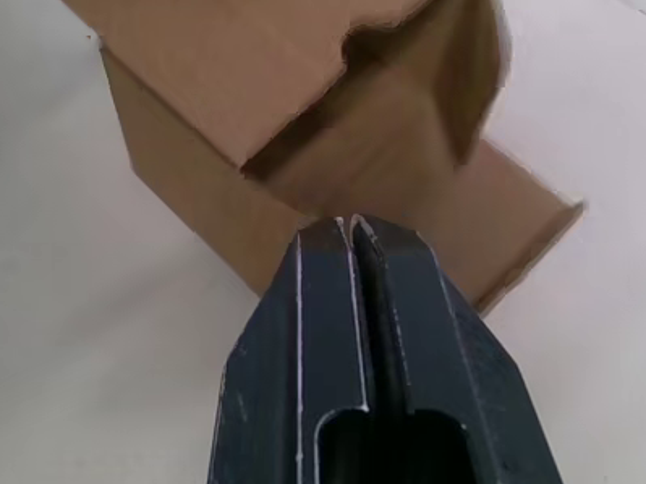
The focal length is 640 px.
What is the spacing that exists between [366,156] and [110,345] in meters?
0.110

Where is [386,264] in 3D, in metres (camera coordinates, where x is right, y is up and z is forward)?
(0.008, -0.003, 0.076)

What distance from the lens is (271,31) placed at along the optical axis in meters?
0.163

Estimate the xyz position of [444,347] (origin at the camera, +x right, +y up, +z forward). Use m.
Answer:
(0.013, -0.011, 0.066)

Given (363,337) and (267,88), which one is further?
(267,88)

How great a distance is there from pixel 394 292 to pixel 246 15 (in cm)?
11.8

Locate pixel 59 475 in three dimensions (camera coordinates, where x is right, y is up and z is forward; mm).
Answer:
(-83, -73, 197)

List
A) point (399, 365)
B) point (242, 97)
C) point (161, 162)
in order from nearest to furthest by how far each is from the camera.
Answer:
point (399, 365) → point (242, 97) → point (161, 162)

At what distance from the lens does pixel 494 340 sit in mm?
70

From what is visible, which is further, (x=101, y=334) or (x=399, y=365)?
(x=101, y=334)

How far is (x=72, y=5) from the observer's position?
0.572 ft

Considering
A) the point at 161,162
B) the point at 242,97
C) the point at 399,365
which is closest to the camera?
the point at 399,365

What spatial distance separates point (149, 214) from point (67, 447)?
0.090 m

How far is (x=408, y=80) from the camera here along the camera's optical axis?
0.658 feet

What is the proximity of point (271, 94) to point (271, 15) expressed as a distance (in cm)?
2.5

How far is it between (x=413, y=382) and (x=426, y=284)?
0.015 m

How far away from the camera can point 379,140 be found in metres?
0.200

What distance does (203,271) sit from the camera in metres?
0.235

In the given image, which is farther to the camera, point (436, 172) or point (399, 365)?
point (436, 172)

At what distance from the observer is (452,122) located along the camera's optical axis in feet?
0.681

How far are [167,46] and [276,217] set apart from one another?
0.177 ft

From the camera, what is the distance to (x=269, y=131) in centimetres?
15.3

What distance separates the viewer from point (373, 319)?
0.072 metres
